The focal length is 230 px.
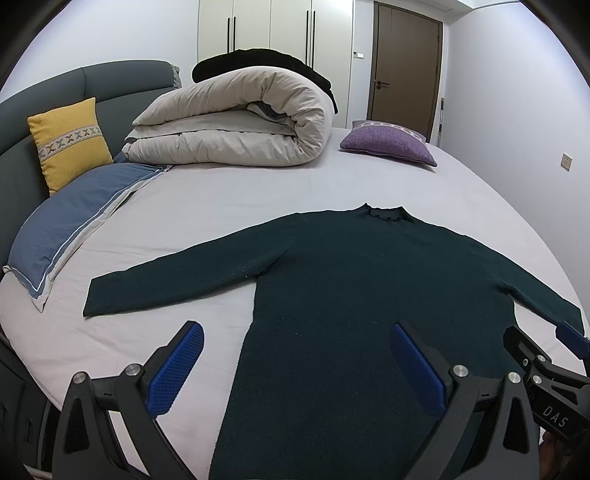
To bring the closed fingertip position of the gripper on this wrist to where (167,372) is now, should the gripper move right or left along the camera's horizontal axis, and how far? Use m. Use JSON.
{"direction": "left", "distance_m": 0.049}

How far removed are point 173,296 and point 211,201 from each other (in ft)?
1.000

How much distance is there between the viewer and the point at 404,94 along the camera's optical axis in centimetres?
203.7

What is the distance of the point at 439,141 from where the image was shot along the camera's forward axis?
220.8 cm

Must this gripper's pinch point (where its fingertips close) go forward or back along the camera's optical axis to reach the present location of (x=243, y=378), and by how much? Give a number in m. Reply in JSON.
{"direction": "forward", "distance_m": 0.089}

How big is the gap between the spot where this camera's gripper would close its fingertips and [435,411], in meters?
0.093

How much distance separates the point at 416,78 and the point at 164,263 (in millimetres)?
3179

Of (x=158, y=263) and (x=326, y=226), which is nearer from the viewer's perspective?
(x=158, y=263)

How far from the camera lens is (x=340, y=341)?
261 mm

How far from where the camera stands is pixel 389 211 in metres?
0.493

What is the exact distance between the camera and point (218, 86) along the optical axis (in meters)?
0.563

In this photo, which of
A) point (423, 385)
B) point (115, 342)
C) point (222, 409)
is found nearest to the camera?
point (423, 385)

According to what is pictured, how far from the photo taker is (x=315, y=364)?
9.35 inches

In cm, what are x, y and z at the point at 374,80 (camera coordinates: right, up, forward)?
(94.1, 206.6, 198.3)

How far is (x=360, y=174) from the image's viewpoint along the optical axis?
67.7cm

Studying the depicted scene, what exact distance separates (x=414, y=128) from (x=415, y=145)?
2.149 m

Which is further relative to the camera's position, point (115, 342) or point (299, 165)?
point (299, 165)

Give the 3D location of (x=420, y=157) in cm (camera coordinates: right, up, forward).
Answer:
(51.5, 39.7, 76.9)

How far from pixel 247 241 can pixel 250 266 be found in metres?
0.071

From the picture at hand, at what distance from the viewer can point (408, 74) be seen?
1855 millimetres

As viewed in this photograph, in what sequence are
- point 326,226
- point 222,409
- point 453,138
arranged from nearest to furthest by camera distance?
point 222,409
point 326,226
point 453,138

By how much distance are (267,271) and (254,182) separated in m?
0.354

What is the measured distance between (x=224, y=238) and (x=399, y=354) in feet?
1.237

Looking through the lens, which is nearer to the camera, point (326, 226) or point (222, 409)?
point (222, 409)

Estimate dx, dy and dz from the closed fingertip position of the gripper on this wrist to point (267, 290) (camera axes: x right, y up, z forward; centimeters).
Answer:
(-3.8, -1.6, 19.0)

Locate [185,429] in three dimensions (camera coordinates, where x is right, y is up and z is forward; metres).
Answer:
(-0.119, -0.190, 0.170)

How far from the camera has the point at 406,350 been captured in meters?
0.090
